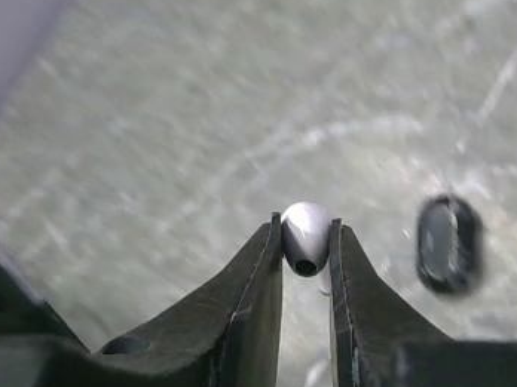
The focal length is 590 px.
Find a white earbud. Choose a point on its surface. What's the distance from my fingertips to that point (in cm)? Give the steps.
Where the fingertips would meet: pixel (306, 238), depth ≈ 14.9 cm
White earbud: pixel (305, 221), depth ≈ 14.3 cm
Ahead = object depth - fingertip depth = 14.3 - 14.9 = -0.6 cm
Right of the fingertips ≈ 0.0 cm
Down from the fingertips ≈ -0.5 cm
Straight-line distance = sqrt(ahead^2 + right^2 + down^2) = sqrt((-0.6)^2 + 0.0^2 + (-0.5)^2) = 0.8 cm
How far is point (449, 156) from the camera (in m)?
0.43
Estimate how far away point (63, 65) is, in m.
0.65
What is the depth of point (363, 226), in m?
0.44
